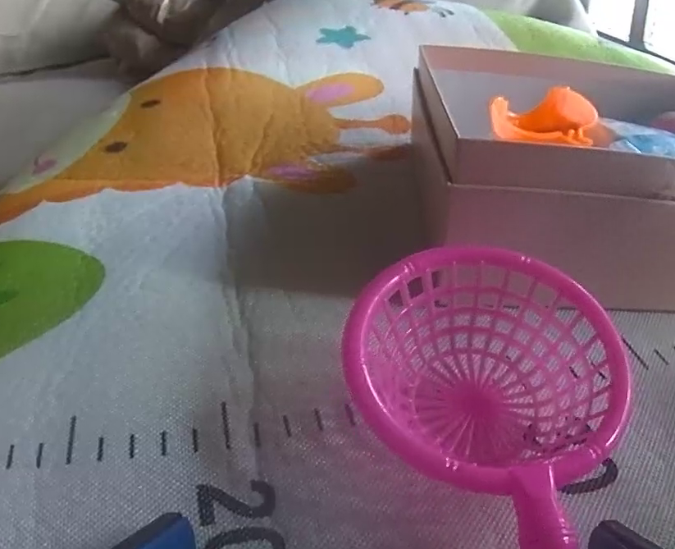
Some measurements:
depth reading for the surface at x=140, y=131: 41.2 cm.
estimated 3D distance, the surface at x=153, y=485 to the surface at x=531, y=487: 10.5 cm.
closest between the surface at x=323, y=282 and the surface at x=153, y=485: The surface at x=153, y=485.
